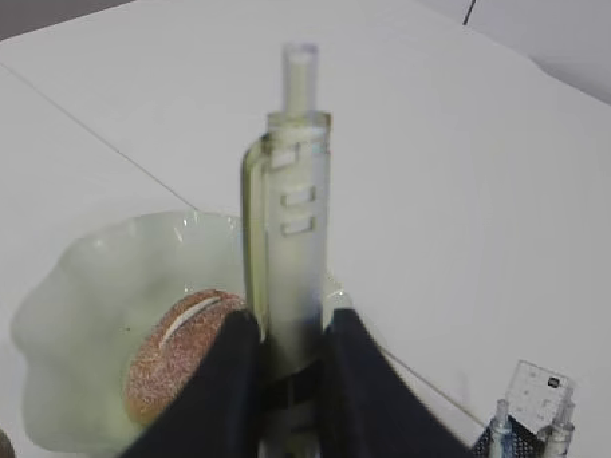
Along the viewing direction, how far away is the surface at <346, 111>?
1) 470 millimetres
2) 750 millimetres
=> 2) 750 millimetres
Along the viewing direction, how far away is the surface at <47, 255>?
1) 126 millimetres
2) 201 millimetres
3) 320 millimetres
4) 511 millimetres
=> 4) 511 millimetres
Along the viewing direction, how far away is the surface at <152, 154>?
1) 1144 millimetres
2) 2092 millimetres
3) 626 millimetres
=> 3) 626 millimetres
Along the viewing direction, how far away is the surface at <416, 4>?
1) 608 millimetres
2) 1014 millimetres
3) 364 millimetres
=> 2) 1014 millimetres
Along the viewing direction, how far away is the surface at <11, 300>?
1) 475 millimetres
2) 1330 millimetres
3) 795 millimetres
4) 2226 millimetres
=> 1) 475 millimetres
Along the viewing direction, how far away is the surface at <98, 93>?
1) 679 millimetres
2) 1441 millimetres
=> 1) 679 millimetres
